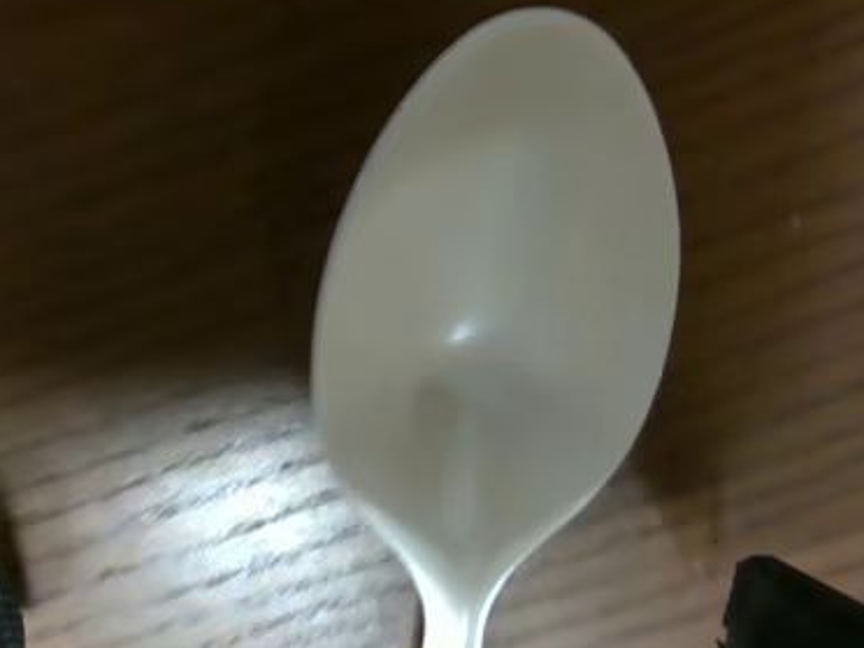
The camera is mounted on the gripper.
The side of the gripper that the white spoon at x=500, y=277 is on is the right.
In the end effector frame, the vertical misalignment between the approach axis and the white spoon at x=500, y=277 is 0.04 m up.
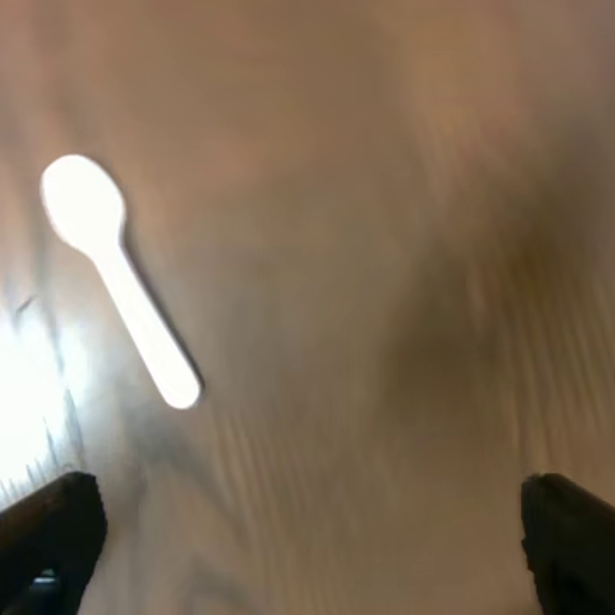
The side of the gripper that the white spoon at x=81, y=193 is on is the left.
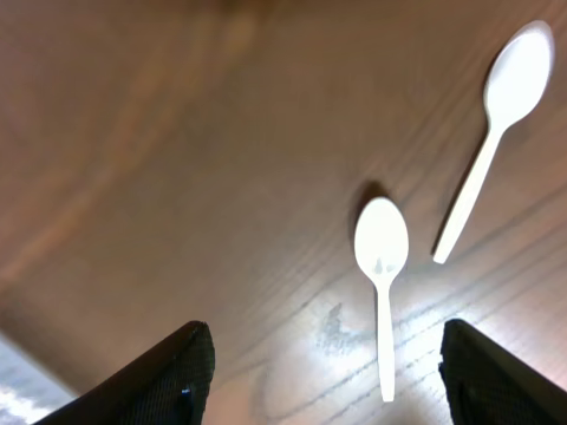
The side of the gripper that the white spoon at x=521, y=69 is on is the right.
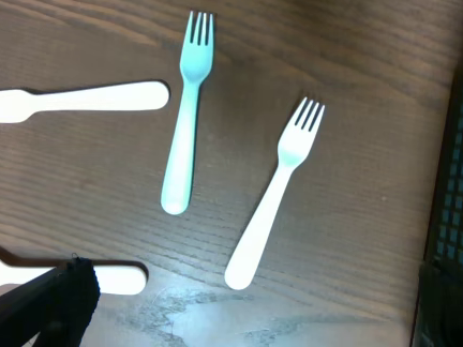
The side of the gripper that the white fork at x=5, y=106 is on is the left.
